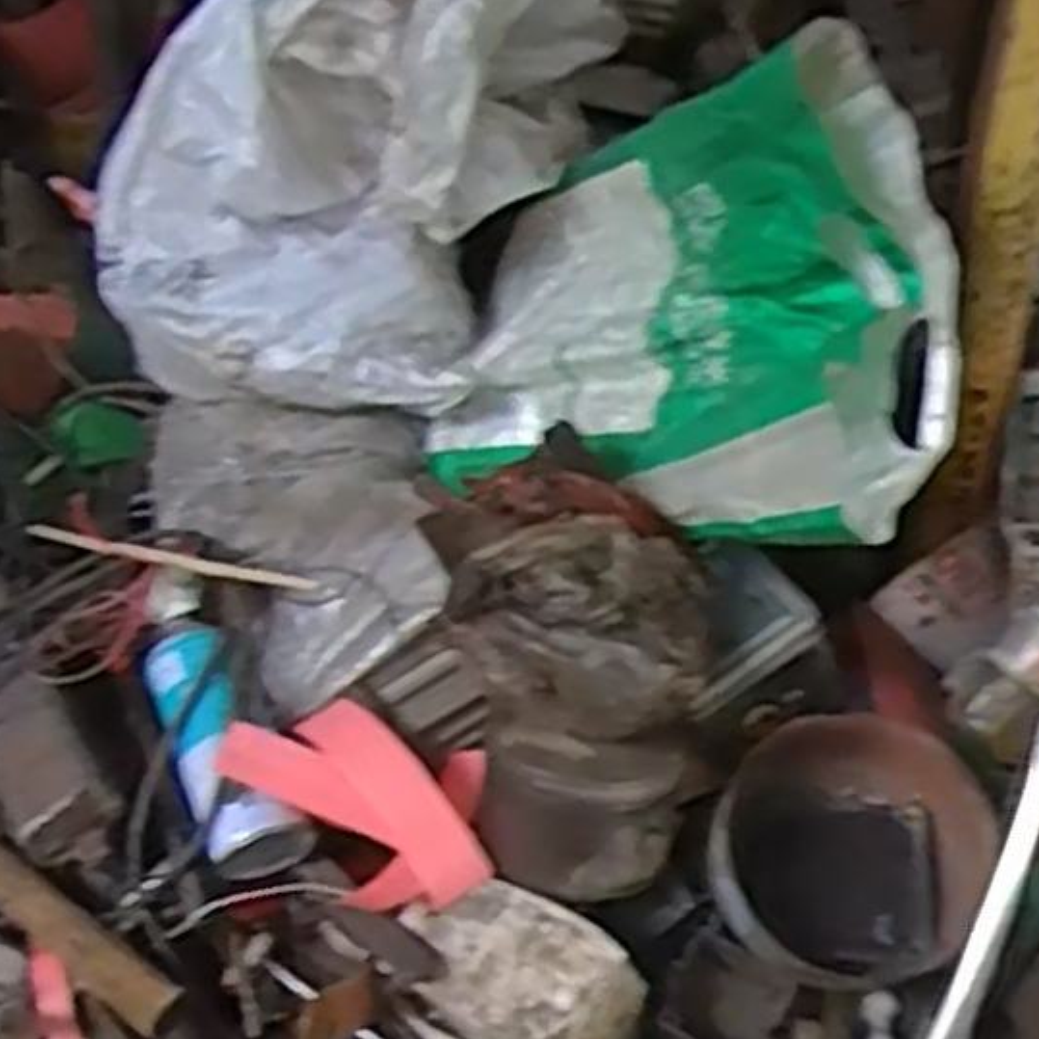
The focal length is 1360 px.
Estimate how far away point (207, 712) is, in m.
0.886
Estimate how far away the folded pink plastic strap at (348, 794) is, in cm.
91.2
